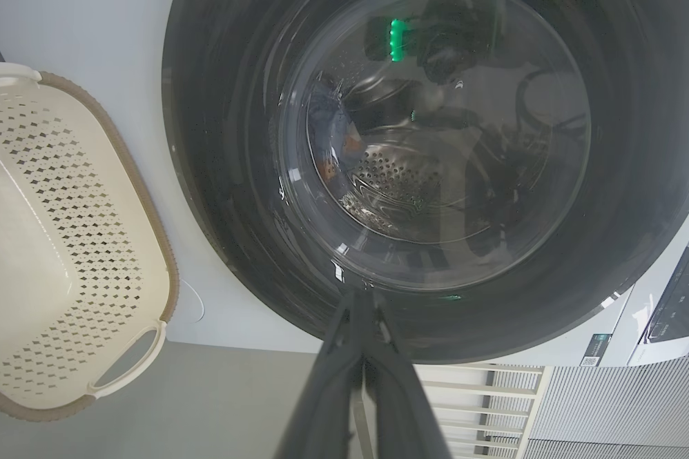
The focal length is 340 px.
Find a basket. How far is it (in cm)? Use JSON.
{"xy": [54, 278], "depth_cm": 41.0}
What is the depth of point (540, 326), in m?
0.359
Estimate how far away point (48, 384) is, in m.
0.320
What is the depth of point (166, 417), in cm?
58.7
